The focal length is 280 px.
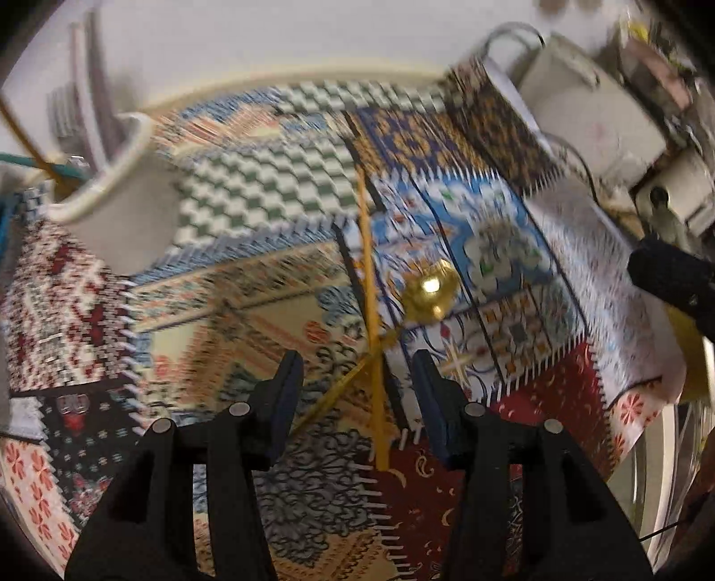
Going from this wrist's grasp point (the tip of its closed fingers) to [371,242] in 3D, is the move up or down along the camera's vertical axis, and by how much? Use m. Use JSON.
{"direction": "up", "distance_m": 0.069}

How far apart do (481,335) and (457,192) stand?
14.1cm

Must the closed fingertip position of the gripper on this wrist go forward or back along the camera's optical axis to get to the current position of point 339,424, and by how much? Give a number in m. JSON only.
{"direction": "forward", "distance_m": 0.023}

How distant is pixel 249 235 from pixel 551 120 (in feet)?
1.316

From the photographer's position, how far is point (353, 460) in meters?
0.146

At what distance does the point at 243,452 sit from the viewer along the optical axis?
62 millimetres

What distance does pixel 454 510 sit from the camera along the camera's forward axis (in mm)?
137

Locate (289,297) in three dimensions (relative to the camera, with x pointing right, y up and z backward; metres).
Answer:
(-0.046, -0.006, -0.180)

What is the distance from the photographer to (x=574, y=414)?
17.7cm

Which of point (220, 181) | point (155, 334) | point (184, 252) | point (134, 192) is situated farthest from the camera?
point (220, 181)

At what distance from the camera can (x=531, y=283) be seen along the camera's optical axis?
0.222 m

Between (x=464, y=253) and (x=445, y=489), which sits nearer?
(x=445, y=489)

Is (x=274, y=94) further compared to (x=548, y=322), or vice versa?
(x=274, y=94)

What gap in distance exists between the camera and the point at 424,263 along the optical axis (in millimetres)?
208

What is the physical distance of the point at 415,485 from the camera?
14.3 cm

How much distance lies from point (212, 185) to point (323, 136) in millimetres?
121

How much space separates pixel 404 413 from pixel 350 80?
0.365m

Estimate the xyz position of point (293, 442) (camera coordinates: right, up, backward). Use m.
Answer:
(-0.039, -0.093, -0.144)

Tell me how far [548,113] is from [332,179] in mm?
323

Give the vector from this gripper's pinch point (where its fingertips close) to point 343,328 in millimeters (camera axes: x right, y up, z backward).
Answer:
(-9, 8, -48)

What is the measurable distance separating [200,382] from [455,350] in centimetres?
17.5

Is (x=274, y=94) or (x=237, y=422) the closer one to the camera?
(x=237, y=422)

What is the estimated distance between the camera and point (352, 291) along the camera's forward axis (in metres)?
0.189

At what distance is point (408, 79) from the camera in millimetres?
295

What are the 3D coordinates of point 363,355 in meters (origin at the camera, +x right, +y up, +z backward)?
(0.003, -0.043, -0.173)

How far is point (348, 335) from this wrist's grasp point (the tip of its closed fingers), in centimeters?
4.7

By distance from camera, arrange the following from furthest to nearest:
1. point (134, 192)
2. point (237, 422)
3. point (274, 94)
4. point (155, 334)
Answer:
point (274, 94), point (155, 334), point (134, 192), point (237, 422)
